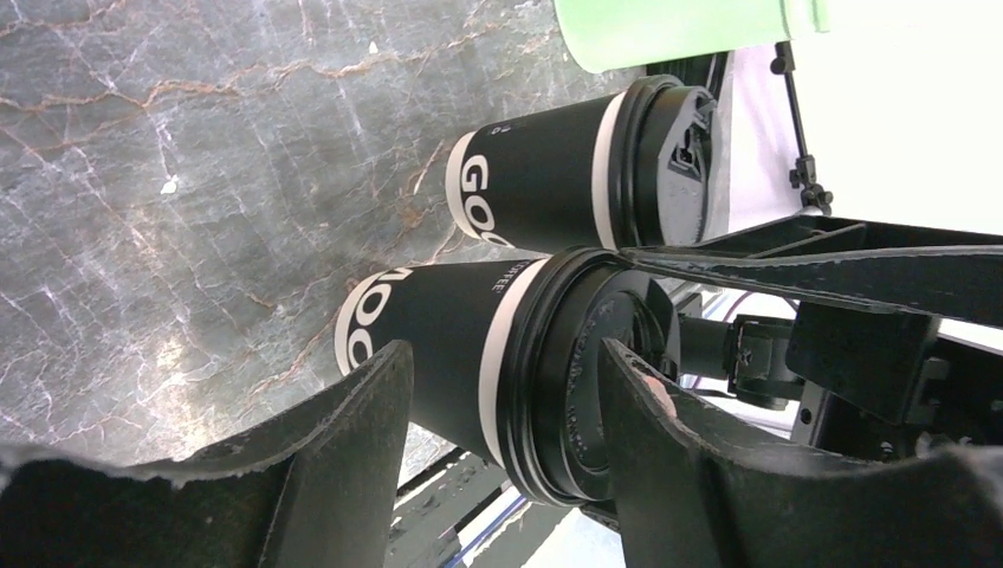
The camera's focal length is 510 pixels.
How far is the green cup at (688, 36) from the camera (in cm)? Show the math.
Physical size ≈ 14.6 cm
Opposite edges: (563, 36), (803, 36)
Apparent size = 803 − 563 = 240 px
Depth = focal length × physical size / apparent size = 510 × 14.6 / 240 = 31.0 cm
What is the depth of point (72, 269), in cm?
14.9
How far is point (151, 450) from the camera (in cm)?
17.0
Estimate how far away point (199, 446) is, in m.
0.183
